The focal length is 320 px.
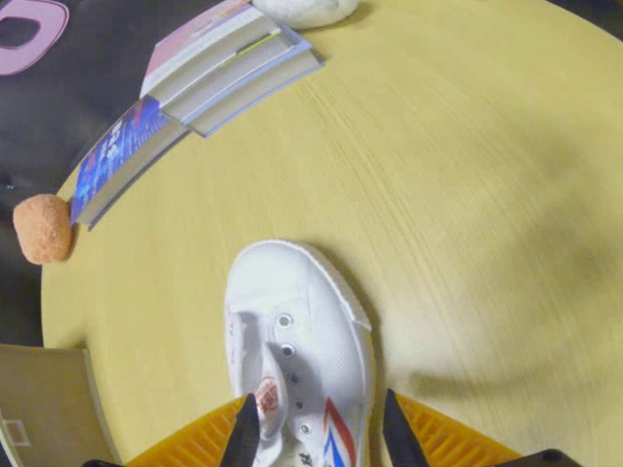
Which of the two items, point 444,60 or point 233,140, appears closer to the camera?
point 444,60

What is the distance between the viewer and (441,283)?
0.180 m

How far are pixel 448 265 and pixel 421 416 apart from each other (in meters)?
0.108

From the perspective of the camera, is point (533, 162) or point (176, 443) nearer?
point (176, 443)

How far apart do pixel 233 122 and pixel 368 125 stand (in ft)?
0.511

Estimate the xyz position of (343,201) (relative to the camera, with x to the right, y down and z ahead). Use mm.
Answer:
(23, -27, 229)

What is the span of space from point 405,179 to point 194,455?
21.4cm

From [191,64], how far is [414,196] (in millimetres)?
260

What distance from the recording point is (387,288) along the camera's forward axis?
7.67 inches

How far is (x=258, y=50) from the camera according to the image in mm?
265

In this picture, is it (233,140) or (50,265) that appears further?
(50,265)

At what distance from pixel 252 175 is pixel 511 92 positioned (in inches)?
9.22

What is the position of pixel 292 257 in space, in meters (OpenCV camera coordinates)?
(-0.011, 0.015, 0.176)

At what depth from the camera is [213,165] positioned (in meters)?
0.309

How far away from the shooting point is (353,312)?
154 millimetres

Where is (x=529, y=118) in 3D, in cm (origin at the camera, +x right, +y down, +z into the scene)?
(15.6, -10.6, 17.9)

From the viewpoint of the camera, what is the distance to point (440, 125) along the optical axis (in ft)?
0.687

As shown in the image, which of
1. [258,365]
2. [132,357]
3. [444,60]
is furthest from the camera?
[132,357]

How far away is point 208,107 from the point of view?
1.000ft

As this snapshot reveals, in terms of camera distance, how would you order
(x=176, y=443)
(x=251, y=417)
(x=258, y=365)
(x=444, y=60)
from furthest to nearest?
(x=444, y=60) > (x=258, y=365) > (x=251, y=417) > (x=176, y=443)

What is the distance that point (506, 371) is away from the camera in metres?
0.143

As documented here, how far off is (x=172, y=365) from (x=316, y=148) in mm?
263

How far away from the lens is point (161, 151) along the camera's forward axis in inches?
14.52
